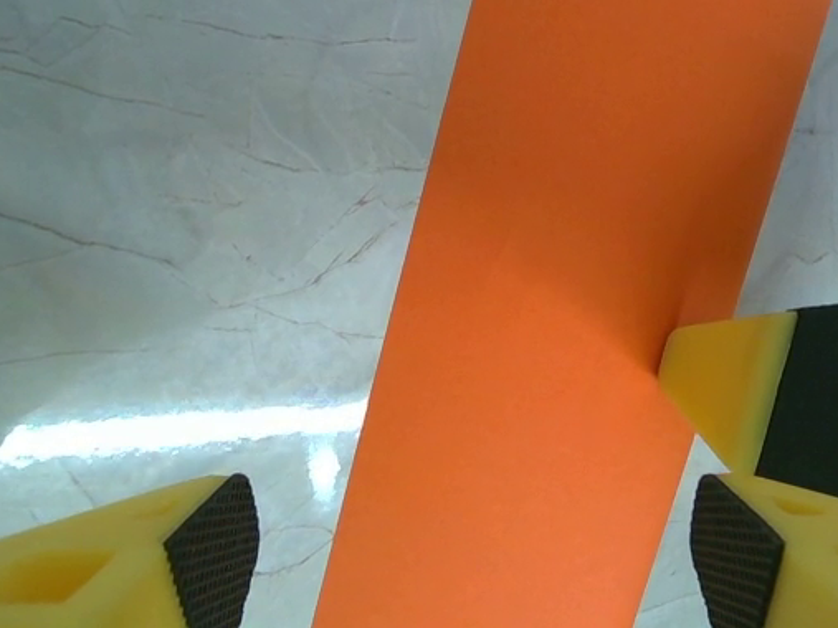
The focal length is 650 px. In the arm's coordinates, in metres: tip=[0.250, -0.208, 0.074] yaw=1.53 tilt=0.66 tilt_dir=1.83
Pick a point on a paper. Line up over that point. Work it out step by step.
Paper: pixel (592, 329)
Spot straight below the gripper: (307, 371)
Gap right in the picture ≈ 0.080 m
Gap up in the picture ≈ -0.008 m (measured parallel to the ground, though from here the point appears above the landing spot)
Picture right, in the arm's axes = (cos(yaw), sin(yaw)) = (cos(1.53), sin(1.53)) = (0.041, 0.999)
Picture up, in the arm's axes = (-sin(yaw), cos(yaw)) = (-0.999, 0.041)
Move = gap right * picture right + gap up * picture up = 0.080 * (0.041, 0.999) + (-0.008) * (-0.999, 0.041) = (0.011, 0.080) m
Goal = tip + move = (0.250, -0.208) + (0.011, 0.080) = (0.261, -0.128) m
Distance to move = sqrt(0.011^2 + 0.080^2) = 0.081 m
Lined up already (within 0.02 m)? 0.081 >= 0.02, so no
